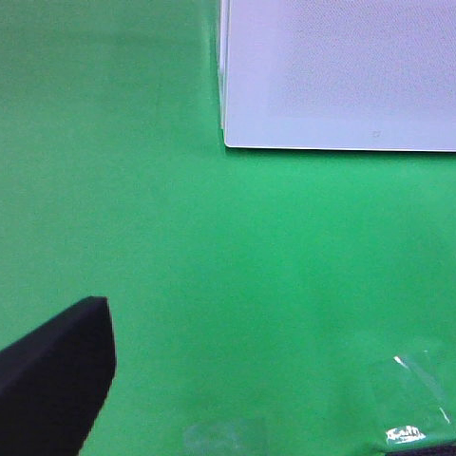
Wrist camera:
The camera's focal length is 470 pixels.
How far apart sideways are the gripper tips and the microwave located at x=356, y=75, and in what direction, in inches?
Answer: right by 2.6
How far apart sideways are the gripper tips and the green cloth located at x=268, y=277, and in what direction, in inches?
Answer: left by 0.6
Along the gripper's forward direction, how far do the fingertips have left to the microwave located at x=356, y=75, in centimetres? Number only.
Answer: 35.4
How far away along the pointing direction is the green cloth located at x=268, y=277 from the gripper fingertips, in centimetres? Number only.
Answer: 25.9
